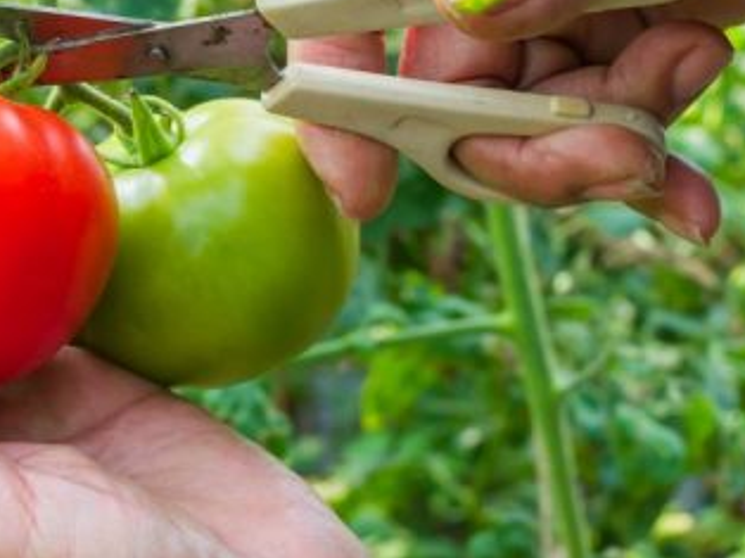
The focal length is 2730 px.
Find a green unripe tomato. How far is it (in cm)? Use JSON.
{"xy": [224, 255], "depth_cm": 57.8}
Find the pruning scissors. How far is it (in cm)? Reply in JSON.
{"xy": [330, 15], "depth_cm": 55.6}
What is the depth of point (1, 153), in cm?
53.7
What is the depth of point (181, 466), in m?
0.607
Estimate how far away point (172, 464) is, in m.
0.607
